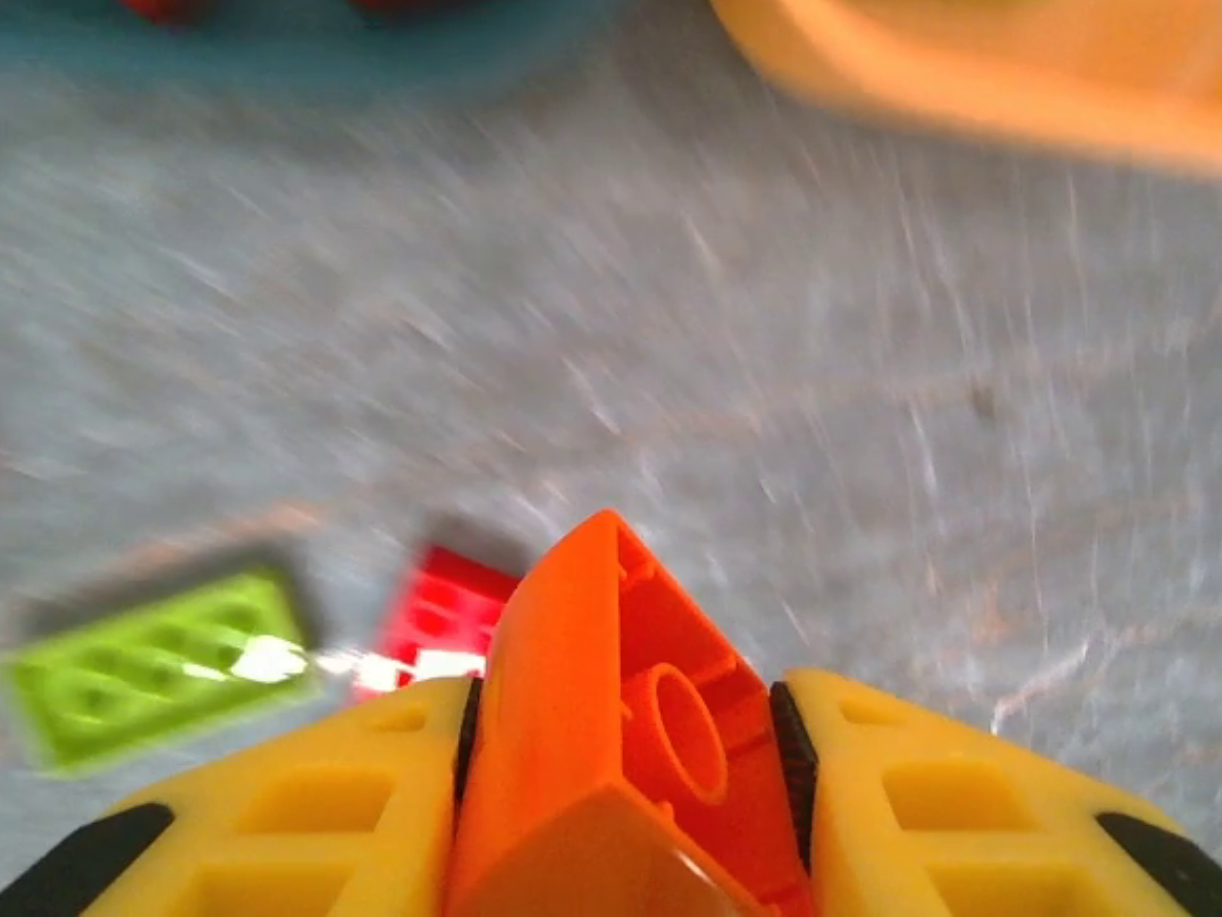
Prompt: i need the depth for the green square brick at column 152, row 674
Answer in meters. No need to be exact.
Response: ~0.20 m

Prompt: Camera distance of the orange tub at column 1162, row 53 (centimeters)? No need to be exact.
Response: ~20 cm

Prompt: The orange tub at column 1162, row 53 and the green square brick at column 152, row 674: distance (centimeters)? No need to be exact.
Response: ~29 cm

